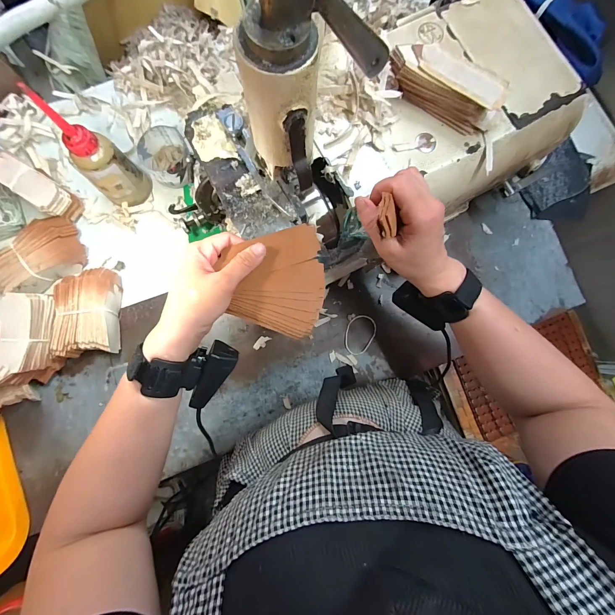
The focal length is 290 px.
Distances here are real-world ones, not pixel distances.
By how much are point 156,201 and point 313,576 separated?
494 mm

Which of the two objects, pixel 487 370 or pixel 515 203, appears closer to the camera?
pixel 487 370

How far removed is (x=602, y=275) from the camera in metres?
0.61

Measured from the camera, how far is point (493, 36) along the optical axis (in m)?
0.36

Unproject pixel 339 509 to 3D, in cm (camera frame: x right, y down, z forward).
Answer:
(2.0, 12.9, 18.7)

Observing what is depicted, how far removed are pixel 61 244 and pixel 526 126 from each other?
618mm

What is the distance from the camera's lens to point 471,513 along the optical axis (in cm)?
17.8

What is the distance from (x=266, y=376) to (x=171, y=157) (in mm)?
370

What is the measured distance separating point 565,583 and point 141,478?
1.016ft

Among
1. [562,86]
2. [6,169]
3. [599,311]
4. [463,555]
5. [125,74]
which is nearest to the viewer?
[463,555]

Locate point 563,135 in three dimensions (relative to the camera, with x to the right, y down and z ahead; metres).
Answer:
(0.332, -0.223, 0.381)

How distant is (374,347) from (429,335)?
0.09 meters

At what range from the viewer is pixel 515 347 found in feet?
0.97

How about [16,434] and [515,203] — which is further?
[515,203]

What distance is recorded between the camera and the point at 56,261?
408mm

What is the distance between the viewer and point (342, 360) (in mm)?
447

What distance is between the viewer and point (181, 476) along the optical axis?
0.92 metres

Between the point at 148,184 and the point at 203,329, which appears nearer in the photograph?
the point at 203,329

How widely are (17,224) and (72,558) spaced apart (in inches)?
17.56

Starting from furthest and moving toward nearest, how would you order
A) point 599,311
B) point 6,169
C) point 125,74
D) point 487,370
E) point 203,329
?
point 599,311 > point 125,74 > point 6,169 > point 487,370 > point 203,329

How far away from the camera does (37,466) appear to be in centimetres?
40.8

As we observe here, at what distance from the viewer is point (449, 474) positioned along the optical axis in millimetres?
199

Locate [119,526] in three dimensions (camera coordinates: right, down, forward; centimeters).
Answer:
(-16.6, 19.4, 26.0)
